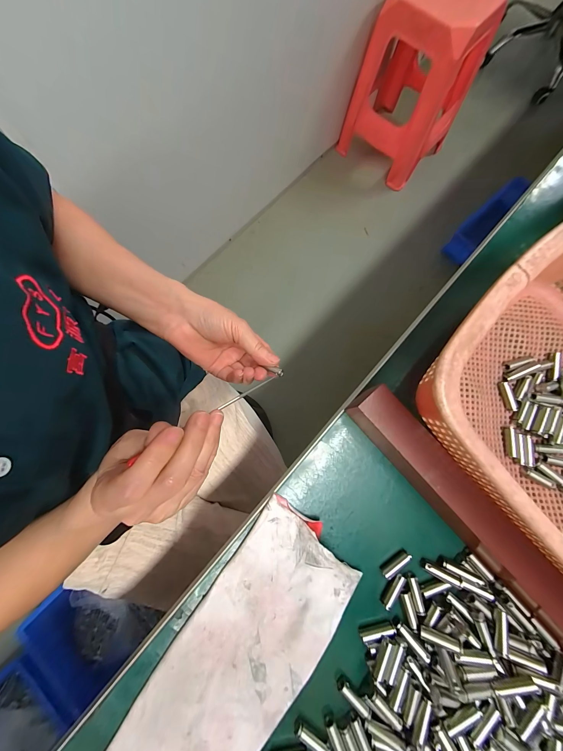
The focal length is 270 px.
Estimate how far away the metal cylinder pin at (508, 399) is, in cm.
22.5
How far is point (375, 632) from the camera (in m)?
0.188
